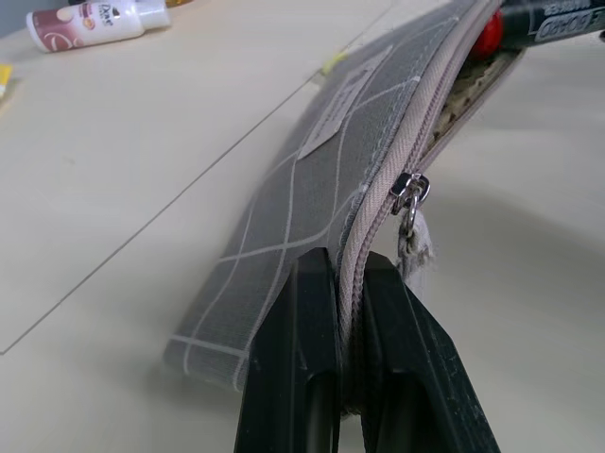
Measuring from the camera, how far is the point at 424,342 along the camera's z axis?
2.47 inches

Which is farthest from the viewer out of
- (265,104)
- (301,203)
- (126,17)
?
(126,17)

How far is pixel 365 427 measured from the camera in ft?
0.225

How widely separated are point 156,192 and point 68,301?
0.082 m

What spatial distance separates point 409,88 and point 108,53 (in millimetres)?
417

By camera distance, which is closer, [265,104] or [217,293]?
[217,293]

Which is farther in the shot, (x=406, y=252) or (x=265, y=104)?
(x=265, y=104)

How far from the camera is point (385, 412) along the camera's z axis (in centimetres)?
6.2

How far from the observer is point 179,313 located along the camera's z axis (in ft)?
0.560

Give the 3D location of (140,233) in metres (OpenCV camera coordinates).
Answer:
(-0.092, 0.004, 0.211)

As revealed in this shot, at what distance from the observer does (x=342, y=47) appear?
1.119 ft

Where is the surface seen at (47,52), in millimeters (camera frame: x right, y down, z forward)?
(-292, -200, 422)

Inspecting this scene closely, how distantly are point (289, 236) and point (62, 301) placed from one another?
0.131 metres

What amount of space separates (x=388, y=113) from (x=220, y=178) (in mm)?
152

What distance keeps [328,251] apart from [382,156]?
0.027m

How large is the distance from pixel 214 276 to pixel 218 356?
56 millimetres

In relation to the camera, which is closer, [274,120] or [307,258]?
[307,258]

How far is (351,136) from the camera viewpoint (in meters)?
0.123

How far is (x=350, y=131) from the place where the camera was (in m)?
0.127

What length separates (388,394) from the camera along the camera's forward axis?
61 millimetres

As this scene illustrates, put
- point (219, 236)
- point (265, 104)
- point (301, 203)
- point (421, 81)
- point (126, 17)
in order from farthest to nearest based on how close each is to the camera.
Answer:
1. point (126, 17)
2. point (265, 104)
3. point (219, 236)
4. point (301, 203)
5. point (421, 81)

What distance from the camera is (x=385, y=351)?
0.200 ft

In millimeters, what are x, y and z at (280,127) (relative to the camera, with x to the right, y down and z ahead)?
(-16, -70, 265)
